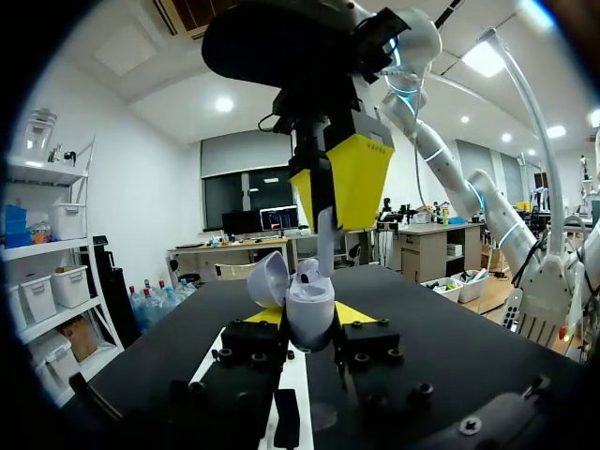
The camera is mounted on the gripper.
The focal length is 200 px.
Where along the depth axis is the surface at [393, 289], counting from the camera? About 1.5 ft
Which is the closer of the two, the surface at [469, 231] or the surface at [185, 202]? The surface at [469, 231]
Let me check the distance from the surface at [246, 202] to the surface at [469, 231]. About 10.1 ft
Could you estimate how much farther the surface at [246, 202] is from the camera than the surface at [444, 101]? About 4.0 ft
